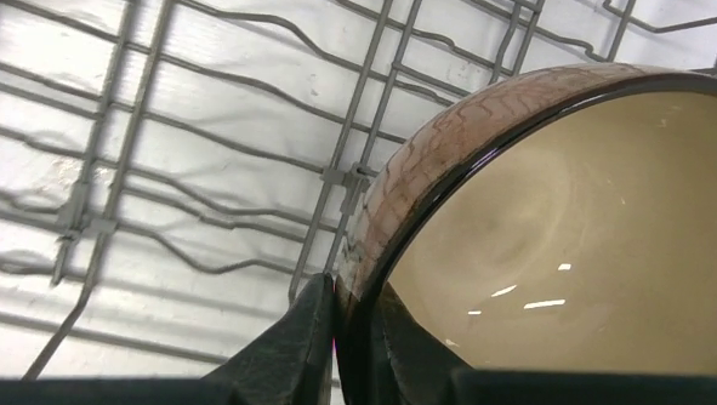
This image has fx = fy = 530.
The camera depth at the brown bowl at (589, 244) is 182 mm.
The spot at pixel (382, 117) has a depth from the camera of 294 mm.
The distance from the camera to the spot at pixel (47, 291) is 264 mm.
The spot at pixel (170, 352) lies at roughly 286 mm from the camera.
A straight line from the spot at pixel (382, 117) to the spot at pixel (706, 204) would be 172 mm long.
